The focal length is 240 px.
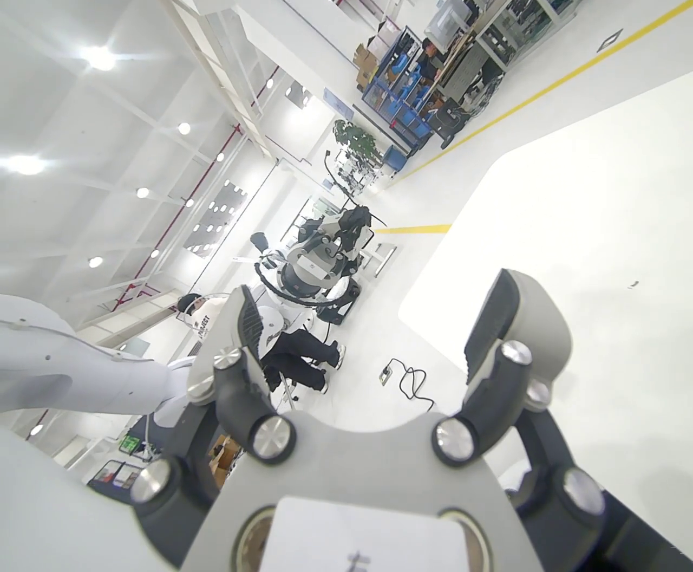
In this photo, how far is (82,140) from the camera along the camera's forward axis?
396.4 centimetres

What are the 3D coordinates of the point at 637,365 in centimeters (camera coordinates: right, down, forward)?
(27.5, 10.0, 24.5)

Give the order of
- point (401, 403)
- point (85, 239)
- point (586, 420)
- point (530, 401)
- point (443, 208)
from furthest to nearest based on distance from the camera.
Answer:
point (85, 239) → point (443, 208) → point (401, 403) → point (586, 420) → point (530, 401)

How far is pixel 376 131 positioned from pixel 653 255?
203.73 inches

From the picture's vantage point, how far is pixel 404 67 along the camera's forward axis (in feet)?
12.850

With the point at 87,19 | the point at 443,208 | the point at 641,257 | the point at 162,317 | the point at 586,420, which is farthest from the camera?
the point at 162,317

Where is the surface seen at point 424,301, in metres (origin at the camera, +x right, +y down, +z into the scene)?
(0.147, 0.088, 0.626)

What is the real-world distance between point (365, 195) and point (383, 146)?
4.740ft

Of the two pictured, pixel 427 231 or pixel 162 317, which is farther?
pixel 162 317

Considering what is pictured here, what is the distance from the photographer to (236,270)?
21.612 ft

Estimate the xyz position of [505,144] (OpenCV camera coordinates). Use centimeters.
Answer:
(128.3, -114.1, 222.9)

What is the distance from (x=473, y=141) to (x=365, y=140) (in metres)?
2.914

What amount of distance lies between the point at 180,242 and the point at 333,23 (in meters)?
6.099

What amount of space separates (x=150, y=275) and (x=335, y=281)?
802.4cm

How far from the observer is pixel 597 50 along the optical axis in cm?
183.3

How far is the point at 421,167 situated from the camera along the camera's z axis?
4.194 m

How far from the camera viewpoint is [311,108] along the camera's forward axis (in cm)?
642.7

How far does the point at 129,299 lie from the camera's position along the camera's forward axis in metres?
5.859

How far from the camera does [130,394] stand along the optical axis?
369 mm

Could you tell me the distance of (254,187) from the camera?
6.736 metres

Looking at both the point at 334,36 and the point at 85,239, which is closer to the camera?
the point at 334,36

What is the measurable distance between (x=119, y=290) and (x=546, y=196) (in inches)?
313.45

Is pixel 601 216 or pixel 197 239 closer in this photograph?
pixel 601 216
